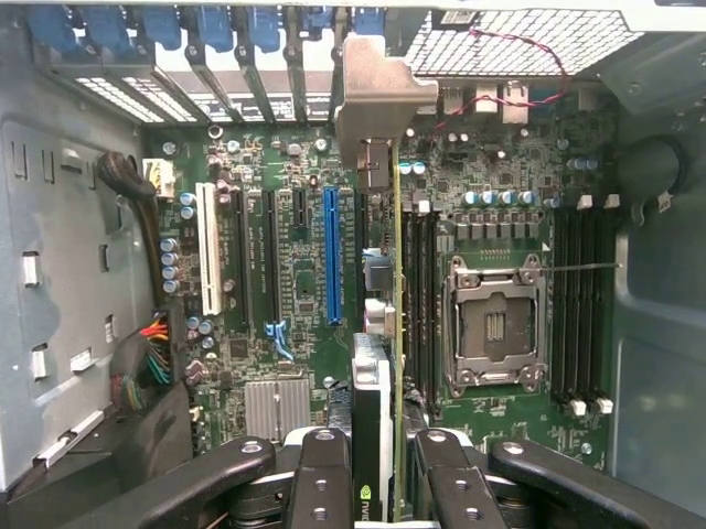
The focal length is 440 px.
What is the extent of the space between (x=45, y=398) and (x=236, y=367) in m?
0.134

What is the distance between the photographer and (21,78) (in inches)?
6.70

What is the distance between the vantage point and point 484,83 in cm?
26.9

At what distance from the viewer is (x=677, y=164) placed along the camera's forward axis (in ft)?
0.849

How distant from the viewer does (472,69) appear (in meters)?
0.251

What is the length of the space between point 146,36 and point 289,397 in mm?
229

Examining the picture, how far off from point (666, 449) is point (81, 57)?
38.5 cm

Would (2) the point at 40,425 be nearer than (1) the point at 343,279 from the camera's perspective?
Yes

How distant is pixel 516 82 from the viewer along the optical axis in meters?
0.269

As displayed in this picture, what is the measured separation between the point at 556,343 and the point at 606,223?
94 mm

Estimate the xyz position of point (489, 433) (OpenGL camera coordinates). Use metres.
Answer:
(0.102, -0.123, -0.323)

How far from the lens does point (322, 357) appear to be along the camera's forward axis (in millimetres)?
307

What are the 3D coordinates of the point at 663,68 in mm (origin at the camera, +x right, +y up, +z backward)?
(157, 102, -217)

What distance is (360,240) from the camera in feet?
0.981

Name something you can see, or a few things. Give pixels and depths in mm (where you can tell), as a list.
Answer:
- gpu [376,287]
- processor socket [492,332]: 313 mm

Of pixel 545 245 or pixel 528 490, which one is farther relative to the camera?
pixel 545 245

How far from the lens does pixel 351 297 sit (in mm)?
303
